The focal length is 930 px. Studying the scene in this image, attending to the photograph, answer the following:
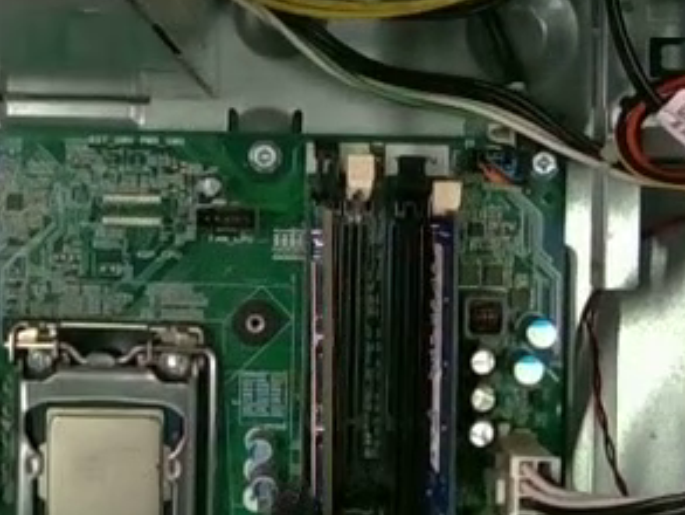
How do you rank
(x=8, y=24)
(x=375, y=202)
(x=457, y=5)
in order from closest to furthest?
(x=8, y=24) → (x=457, y=5) → (x=375, y=202)

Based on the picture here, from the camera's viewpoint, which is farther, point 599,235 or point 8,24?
point 599,235

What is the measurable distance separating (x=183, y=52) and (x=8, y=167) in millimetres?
98

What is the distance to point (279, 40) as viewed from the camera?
24.6 cm

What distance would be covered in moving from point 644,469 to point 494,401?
0.193 ft

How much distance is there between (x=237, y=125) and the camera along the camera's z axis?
246 mm

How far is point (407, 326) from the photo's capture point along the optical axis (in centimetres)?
23.8

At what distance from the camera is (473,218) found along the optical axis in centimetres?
24.4

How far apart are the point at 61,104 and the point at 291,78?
0.062 metres

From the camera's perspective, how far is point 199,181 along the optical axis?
23.8 cm

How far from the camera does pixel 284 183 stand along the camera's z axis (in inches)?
9.46

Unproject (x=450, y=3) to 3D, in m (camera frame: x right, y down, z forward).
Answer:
(0.025, -0.059, 0.211)

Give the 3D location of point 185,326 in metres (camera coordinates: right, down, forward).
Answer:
(-0.041, 0.018, 0.240)

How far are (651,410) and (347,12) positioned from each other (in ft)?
0.459

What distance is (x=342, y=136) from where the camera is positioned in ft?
0.794

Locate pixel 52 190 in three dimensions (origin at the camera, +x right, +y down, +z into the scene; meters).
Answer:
(-0.076, -0.017, 0.236)

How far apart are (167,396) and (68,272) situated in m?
0.041

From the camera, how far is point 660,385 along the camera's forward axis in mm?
267

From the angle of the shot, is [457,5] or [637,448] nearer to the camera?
[457,5]

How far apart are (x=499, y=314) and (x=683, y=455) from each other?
0.074 m

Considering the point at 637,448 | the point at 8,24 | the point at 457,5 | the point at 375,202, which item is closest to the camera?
the point at 8,24

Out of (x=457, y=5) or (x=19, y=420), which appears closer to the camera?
(x=457, y=5)

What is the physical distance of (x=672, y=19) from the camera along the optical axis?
249mm
